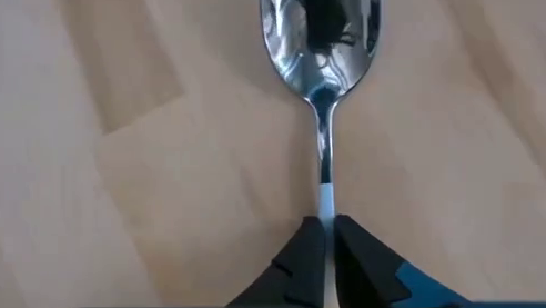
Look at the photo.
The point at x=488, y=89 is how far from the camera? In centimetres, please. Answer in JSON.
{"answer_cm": 10}

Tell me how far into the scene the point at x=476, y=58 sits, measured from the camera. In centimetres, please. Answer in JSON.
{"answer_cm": 10}

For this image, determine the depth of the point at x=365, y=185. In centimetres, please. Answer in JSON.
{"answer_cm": 10}

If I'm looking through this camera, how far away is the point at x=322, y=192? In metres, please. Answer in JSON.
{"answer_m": 0.10}

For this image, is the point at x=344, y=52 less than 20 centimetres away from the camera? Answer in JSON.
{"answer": true}

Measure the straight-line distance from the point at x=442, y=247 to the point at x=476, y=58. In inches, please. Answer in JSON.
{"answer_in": 2}

